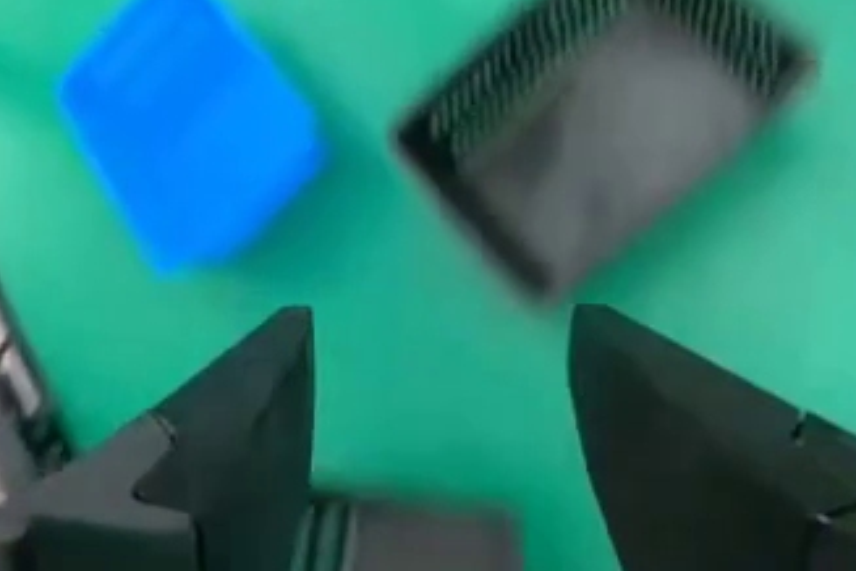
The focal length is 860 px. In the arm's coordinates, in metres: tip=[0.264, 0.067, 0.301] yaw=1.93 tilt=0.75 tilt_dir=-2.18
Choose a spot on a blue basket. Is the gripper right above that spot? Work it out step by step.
Blue basket: pixel (184, 113)
Spot straight below the gripper: (712, 387)
Offset right in the picture ≈ -0.289 m
Offset up in the picture ≈ 0.166 m
Picture right, in the arm's axes = (cos(yaw), sin(yaw)) = (cos(1.93), sin(1.93)) = (-0.352, 0.936)
Picture up, in the arm's axes = (-sin(yaw), cos(yaw)) = (-0.936, -0.352)
Move = offset right × picture right + offset up × picture up = -0.289 × (-0.352, 0.936) + 0.166 × (-0.936, -0.352) = (-0.054, -0.329) m
New position = tip + move = (0.264, 0.067) + (-0.054, -0.329) = (0.210, -0.262) m
Length of the move = √((-0.054)² + (-0.329)²) = 0.333 m
Lined up (within 0.02 m)? 0.333 ≥ 0.02, so no
